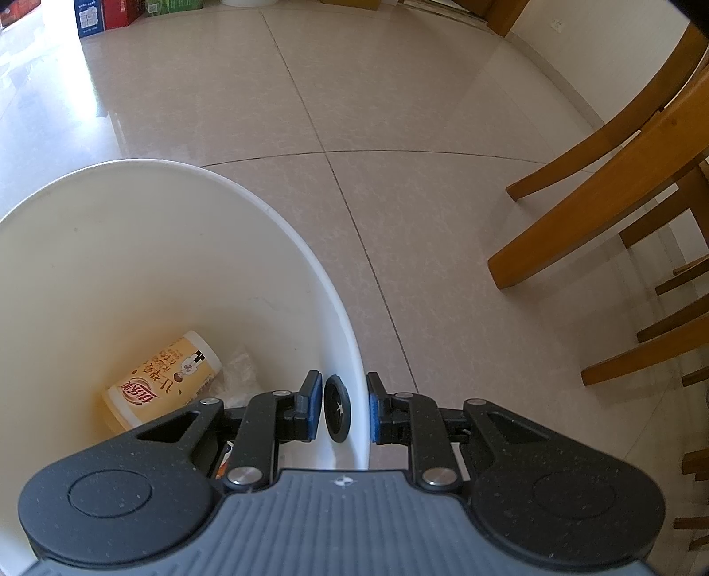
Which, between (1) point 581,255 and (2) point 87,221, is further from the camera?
(1) point 581,255

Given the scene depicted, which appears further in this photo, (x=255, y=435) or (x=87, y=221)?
(x=87, y=221)

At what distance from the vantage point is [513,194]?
67.1cm

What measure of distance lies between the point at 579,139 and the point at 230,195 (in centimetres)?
152.0

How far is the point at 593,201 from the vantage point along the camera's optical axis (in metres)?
0.362

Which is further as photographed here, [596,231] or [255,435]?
[596,231]

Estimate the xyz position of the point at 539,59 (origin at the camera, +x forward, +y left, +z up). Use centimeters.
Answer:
(128.3, -111.9, 140.1)

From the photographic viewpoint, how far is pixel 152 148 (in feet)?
1.529

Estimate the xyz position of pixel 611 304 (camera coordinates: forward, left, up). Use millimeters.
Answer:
(671, -700, -5)

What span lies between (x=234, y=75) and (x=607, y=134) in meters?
0.793

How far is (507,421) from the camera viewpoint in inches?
3.06

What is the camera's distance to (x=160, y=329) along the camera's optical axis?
0.775 feet

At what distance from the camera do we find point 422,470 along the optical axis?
0.199 ft

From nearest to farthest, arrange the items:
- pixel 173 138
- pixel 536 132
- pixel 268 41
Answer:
1. pixel 173 138
2. pixel 268 41
3. pixel 536 132

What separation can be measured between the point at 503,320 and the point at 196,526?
571 mm

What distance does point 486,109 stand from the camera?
0.824 meters

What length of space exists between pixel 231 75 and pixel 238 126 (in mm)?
201

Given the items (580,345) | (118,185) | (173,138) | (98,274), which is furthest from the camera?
(580,345)

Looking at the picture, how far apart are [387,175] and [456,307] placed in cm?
27.0

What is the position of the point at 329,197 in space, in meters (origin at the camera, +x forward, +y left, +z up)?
(0.523, 0.028, 0.169)

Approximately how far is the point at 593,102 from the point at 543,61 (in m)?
0.398

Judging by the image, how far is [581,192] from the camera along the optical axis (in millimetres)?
381

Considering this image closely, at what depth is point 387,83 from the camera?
2.355 feet
